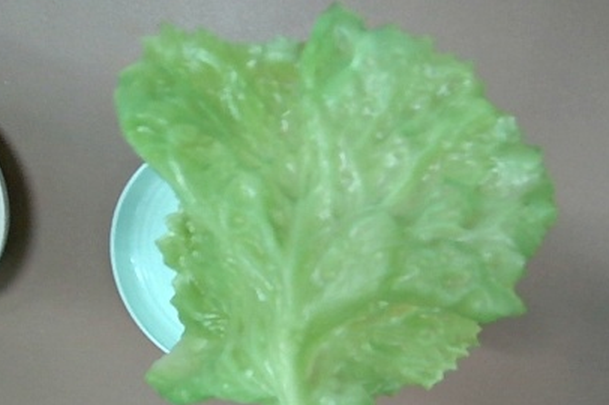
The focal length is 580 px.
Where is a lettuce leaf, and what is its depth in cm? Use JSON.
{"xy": [368, 209], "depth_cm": 14.1}
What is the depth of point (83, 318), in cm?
52.5
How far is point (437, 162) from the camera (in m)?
0.142
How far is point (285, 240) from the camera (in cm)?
14.1
